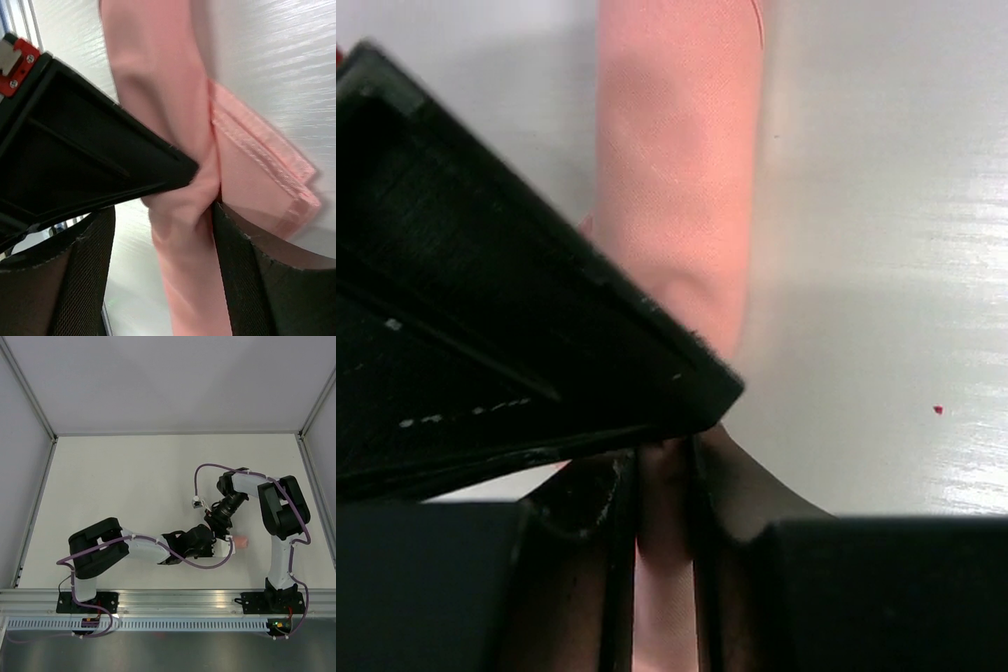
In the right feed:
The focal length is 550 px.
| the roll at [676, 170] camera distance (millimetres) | 125 |
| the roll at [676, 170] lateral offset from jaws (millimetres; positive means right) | 3 |
